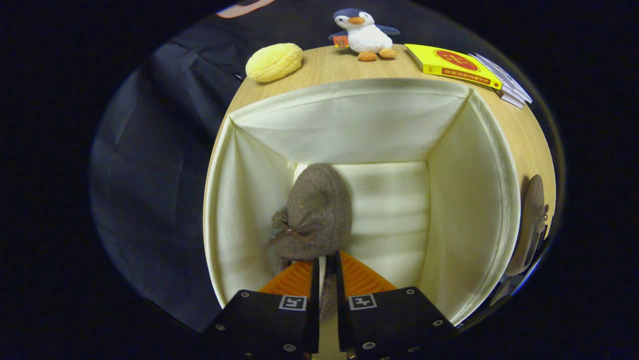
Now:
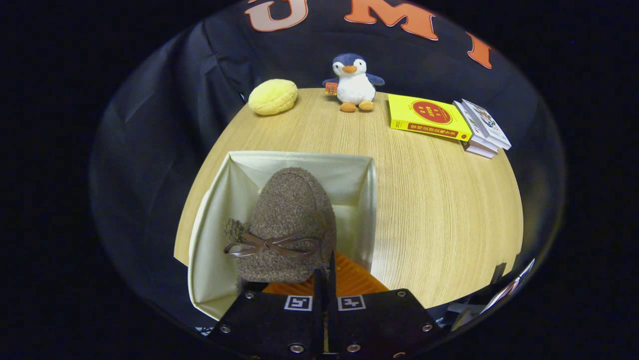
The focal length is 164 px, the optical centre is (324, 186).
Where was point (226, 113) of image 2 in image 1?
[226, 96]
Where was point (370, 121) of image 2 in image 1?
[398, 67]
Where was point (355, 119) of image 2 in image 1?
[380, 67]
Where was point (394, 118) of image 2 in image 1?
[424, 63]
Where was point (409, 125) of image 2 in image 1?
[443, 70]
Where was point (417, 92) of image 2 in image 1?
[430, 44]
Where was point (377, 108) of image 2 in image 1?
[399, 56]
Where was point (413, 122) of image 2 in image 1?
[445, 67]
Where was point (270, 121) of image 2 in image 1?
[279, 85]
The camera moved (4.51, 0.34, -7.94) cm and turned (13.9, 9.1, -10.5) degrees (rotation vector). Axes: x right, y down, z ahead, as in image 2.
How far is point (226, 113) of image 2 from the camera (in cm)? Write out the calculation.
Same point in image 1: (226, 96)
Lens distortion: too large to triangulate
Depth by eye: about 77.4 cm
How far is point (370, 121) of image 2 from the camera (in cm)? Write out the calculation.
Same point in image 1: (398, 67)
Lens distortion: too large to triangulate
Depth by eye: about 43.7 cm
